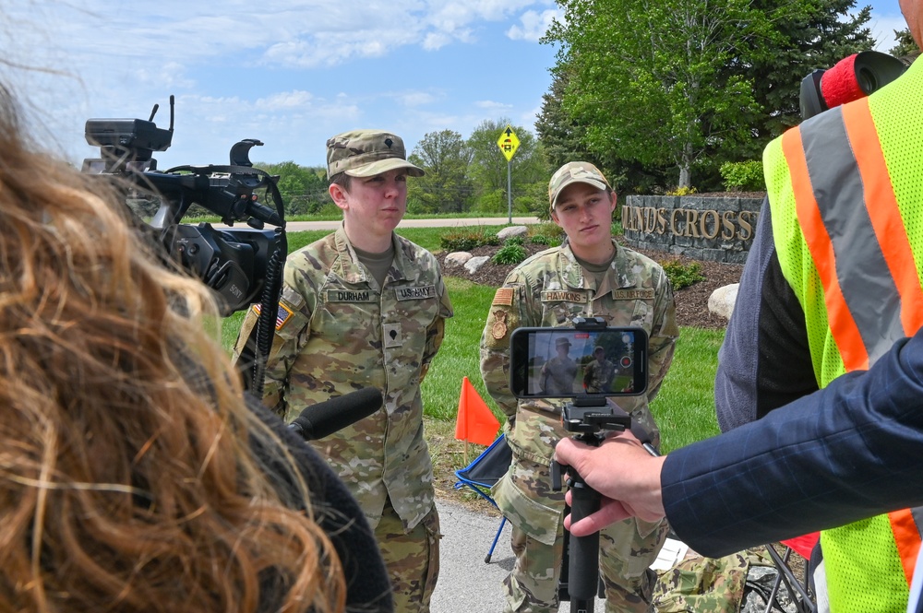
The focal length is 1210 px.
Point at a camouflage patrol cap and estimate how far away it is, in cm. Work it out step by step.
Location: (367, 154)
Opposite edges: (327, 152), (422, 169)
Span in pixels = √((422 - 327)² + (169 - 152)²) = 97 px
True span ≈ 20.1 cm
Distance from the camera = focal length · true span / span in pixels = 1210 · 20.1 / 97 = 250.7 cm
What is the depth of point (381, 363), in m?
2.452
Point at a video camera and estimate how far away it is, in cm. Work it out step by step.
Location: (205, 242)
Opposite edges: (116, 121), (277, 312)
Span in pixels = √((277 - 116)² + (312 - 121)²) = 250 px
True span ≈ 34.2 cm
Distance from the camera = focal length · true span / span in pixels = 1210 · 34.2 / 250 = 165.5 cm
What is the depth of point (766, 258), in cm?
134.7
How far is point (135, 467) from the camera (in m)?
0.930
